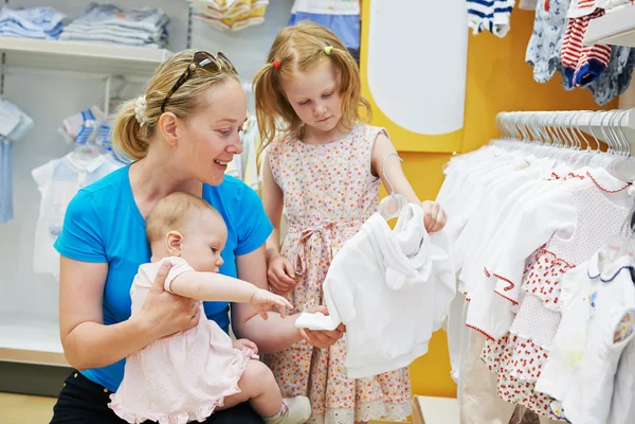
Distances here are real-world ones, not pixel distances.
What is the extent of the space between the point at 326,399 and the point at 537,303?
2.43 feet

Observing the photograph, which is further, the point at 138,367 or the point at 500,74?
the point at 500,74

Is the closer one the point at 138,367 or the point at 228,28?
the point at 138,367

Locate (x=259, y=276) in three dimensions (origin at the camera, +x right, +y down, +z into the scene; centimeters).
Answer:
(-14, 16, 179)

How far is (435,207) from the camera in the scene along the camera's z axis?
1597mm

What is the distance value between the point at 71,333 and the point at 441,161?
1725 mm

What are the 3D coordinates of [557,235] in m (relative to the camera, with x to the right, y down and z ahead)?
(0.49, 0.05, 1.46)

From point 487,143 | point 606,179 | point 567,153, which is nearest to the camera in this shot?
point 606,179

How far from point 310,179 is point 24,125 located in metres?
1.94

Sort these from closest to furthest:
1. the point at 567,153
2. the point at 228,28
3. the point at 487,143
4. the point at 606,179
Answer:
the point at 606,179 → the point at 567,153 → the point at 487,143 → the point at 228,28

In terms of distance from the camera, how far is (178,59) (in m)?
1.66

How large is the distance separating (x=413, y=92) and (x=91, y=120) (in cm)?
156

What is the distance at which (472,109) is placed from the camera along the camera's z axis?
277 centimetres

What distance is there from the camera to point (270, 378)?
162 centimetres

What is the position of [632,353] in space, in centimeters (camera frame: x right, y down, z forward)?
(53, 24, 119)

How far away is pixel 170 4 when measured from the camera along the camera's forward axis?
361cm

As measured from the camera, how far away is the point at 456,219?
203 cm

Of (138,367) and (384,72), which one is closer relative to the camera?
(138,367)

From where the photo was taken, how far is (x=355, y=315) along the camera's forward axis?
4.76 ft

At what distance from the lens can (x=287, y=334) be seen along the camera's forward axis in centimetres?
174

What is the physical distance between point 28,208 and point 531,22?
102 inches

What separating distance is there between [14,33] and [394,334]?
2.55 metres

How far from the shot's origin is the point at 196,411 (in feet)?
4.98
